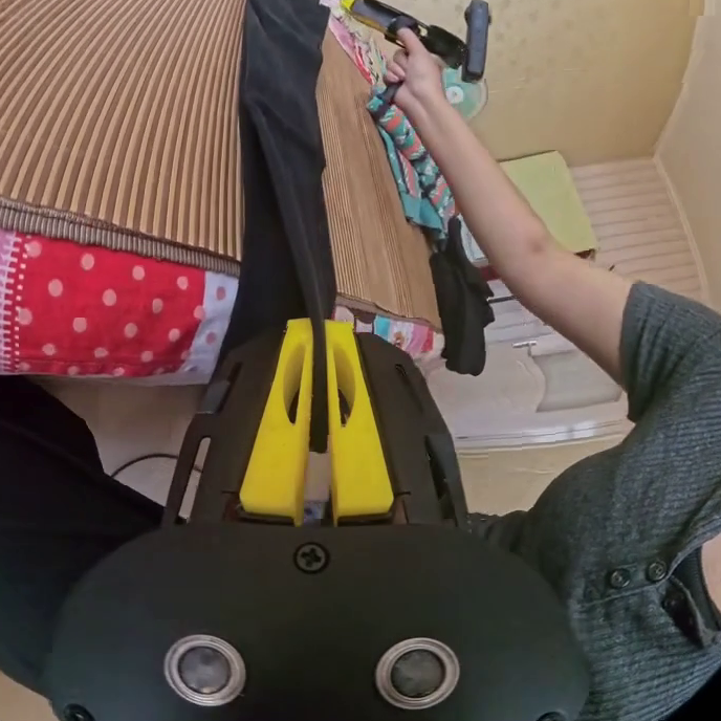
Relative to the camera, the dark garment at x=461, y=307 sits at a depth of 35.9 in.
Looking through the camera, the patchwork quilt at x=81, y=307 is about 4.1 in away.
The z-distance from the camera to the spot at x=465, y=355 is 36.7 in.
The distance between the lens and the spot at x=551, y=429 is 95.9 in.
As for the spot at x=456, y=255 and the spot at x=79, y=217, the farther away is the spot at x=456, y=255.
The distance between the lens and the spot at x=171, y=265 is 5.8 in.
